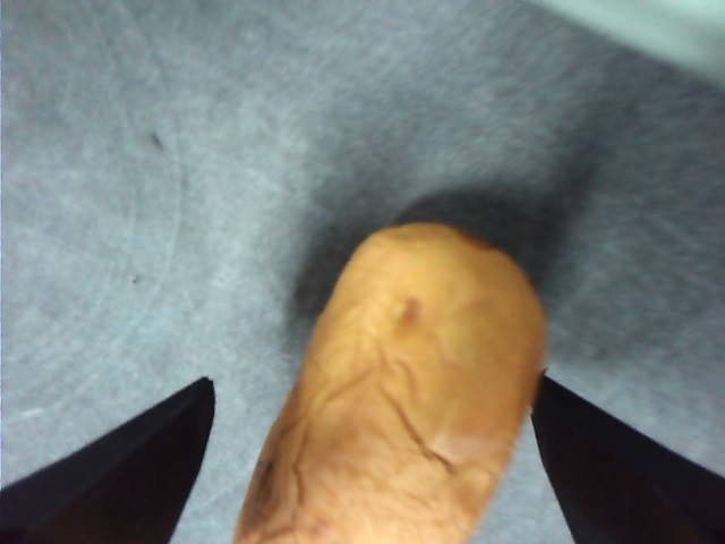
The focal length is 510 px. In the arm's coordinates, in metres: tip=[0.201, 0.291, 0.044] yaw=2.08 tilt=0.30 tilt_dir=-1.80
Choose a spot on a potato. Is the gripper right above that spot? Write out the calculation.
Potato: at (389, 447)
Going straight down, the gripper lands at: (375, 393)
Error right in the image ≈ 0.008 m
Error up in the image ≈ 0.001 m
Image right, in the arm's axes = (cos(yaw), sin(yaw)) = (cos(2.08), sin(2.08)) = (-0.487, 0.873)
Image up, in the arm's axes = (-sin(yaw), cos(yaw)) = (-0.873, -0.487)
Move = error right · image right + error up · image up = 0.008 · (-0.487, 0.873) + 0.001 · (-0.873, -0.487) = (-0.005, 0.006) m
Target = tip + move = (0.201, 0.291) + (-0.005, 0.006) = (0.196, 0.297) m
Distance to move = √((-0.005)² + 0.006²) = 0.008 m
Lined up (within 0.02 m)? 0.008 < 0.02, so yes
